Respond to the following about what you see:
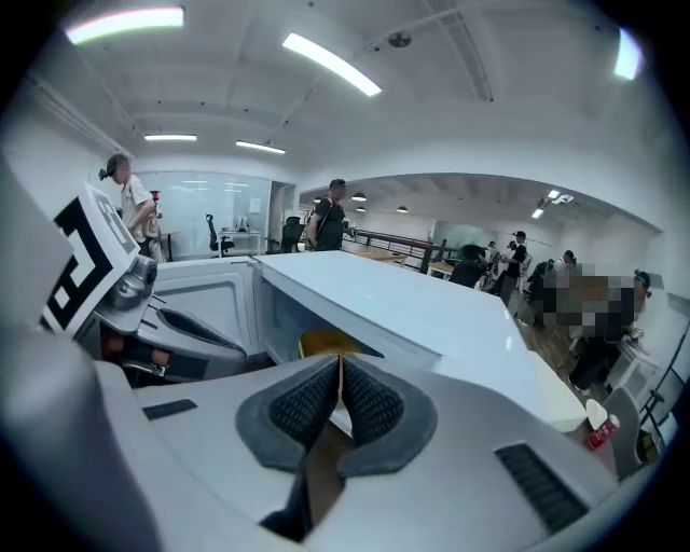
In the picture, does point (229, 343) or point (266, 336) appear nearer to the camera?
point (229, 343)

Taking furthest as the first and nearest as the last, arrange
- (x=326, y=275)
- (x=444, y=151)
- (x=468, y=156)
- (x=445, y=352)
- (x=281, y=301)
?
(x=444, y=151)
(x=468, y=156)
(x=281, y=301)
(x=326, y=275)
(x=445, y=352)

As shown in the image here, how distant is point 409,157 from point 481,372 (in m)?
3.226

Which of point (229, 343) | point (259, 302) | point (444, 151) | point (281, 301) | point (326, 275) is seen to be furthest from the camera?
point (444, 151)

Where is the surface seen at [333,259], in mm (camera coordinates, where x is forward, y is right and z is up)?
(386, -25, 35)

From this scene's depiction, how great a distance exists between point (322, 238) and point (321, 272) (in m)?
1.761

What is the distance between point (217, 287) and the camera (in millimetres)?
265

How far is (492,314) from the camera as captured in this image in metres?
0.181

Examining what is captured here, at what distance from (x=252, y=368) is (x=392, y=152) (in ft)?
11.398

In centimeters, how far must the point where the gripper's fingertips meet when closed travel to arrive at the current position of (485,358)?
12.5

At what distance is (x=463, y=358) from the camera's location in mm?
102

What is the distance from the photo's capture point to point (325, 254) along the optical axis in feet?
1.385

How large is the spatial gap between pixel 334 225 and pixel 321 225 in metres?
0.159

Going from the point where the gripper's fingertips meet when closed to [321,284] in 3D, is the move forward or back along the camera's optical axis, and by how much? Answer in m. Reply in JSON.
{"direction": "forward", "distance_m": 0.112}

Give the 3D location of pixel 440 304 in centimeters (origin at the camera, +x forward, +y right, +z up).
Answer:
(19.8, 12.9, -4.1)

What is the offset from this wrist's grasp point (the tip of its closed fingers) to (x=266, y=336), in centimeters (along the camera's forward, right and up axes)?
(25.3, -18.1, -10.1)

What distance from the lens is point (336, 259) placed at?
1.283 feet

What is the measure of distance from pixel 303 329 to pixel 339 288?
27.8 centimetres

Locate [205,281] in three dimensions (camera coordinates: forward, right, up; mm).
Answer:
(241, -250, -15)

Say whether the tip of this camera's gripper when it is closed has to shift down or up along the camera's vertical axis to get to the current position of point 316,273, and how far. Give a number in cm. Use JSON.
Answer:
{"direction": "up", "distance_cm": 5.4}

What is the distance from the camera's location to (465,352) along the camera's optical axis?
109 mm

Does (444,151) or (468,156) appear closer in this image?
(468,156)

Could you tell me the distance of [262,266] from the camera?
29.5 centimetres

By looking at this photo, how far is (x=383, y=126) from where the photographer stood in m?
2.464

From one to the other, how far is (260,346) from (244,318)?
93mm

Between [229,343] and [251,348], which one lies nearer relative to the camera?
[229,343]

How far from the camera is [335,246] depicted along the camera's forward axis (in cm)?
204.4
